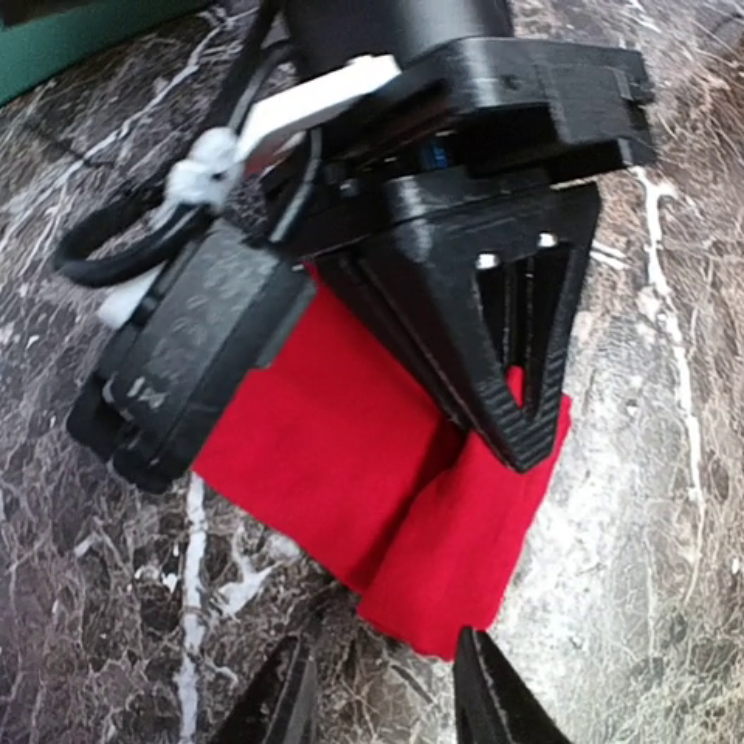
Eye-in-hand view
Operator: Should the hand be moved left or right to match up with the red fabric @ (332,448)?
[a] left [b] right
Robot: a
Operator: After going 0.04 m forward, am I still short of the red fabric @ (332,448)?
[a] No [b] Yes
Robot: b
